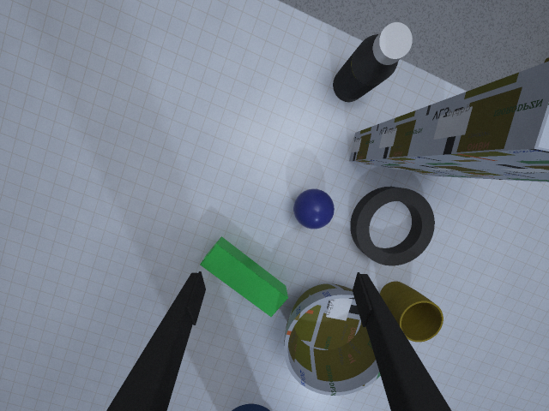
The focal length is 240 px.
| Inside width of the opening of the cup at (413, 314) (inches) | 2.1 |
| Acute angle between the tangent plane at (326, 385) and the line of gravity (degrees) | 7 |
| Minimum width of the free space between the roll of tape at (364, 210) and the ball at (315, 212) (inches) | 1.5 |
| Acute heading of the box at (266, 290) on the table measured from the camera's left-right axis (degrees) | 40 |
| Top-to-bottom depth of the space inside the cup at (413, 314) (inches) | 2.4 |
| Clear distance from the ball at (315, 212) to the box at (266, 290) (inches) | 3.5 |
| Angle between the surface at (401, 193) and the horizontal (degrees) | 0 |
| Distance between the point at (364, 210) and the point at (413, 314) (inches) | 7.1 |
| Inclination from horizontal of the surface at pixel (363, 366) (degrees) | 78 |
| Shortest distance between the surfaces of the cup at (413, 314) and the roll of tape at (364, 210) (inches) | 1.3 |
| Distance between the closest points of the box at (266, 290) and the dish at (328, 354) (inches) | 0.6 |
